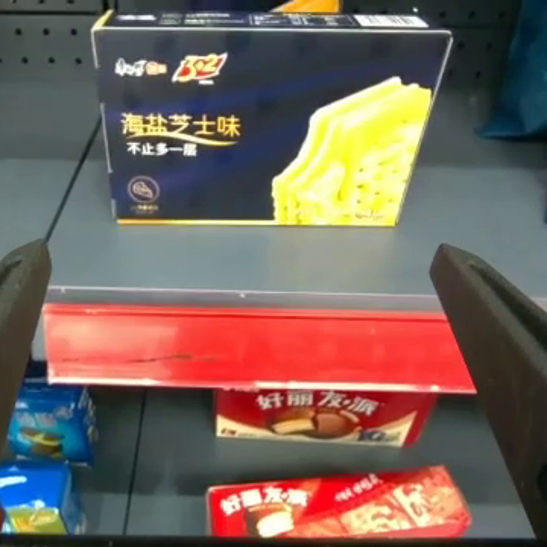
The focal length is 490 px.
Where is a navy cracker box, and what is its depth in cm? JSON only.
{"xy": [266, 105], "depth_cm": 24.6}
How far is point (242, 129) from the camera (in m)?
0.254
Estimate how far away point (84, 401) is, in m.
0.571
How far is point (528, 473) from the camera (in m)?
0.085
